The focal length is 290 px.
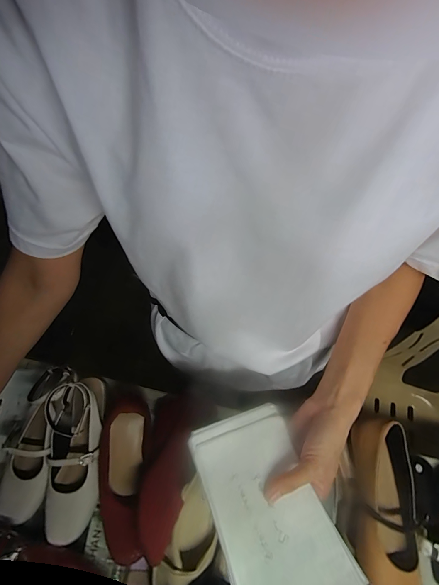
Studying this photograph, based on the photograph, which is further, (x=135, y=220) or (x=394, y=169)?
(x=135, y=220)

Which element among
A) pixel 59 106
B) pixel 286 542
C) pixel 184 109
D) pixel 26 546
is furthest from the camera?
pixel 26 546

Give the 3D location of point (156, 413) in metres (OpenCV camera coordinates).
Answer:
(-0.111, 0.212, 0.507)

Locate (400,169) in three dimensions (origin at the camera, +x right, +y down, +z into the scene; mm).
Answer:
(99, -68, 159)

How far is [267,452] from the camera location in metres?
0.31

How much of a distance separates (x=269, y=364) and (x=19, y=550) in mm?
429

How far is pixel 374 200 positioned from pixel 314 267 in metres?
0.06

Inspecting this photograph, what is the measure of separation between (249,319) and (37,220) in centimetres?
21.6

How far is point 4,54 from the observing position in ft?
0.53

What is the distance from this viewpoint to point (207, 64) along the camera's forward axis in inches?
5.63

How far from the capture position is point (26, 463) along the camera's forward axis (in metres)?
0.49

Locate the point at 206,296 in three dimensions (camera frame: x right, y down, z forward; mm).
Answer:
(-12, 4, 271)

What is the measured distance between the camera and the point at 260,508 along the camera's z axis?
284 mm

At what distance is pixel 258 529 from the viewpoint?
0.902 ft

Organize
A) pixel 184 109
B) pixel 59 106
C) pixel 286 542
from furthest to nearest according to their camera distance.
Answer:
pixel 286 542
pixel 59 106
pixel 184 109

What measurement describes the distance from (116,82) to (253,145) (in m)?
0.09

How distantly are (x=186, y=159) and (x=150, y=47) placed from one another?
54 millimetres

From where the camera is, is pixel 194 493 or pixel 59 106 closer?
pixel 59 106

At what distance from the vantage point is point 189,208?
0.646 feet

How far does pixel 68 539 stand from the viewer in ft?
1.41

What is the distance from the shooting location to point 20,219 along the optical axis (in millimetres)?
253
